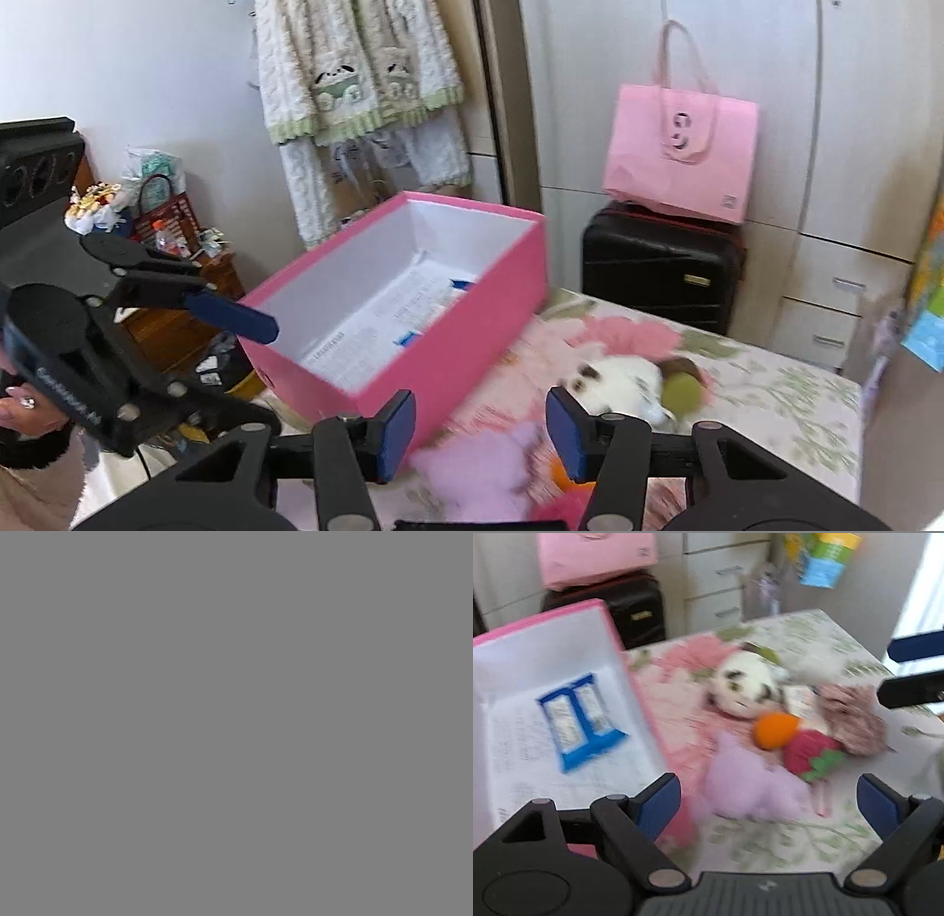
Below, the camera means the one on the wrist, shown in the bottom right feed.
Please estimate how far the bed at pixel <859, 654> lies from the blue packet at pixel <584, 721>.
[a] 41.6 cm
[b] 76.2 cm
[a]

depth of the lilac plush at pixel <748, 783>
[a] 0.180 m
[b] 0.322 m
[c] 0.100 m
[b]

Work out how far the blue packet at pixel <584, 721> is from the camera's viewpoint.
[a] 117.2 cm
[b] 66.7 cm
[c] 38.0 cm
[c]

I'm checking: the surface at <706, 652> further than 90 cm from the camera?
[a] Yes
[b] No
[b]

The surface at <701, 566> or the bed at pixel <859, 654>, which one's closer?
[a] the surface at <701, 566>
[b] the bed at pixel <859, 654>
[b]

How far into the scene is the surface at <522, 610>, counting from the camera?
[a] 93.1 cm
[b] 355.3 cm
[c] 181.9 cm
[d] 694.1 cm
[a]

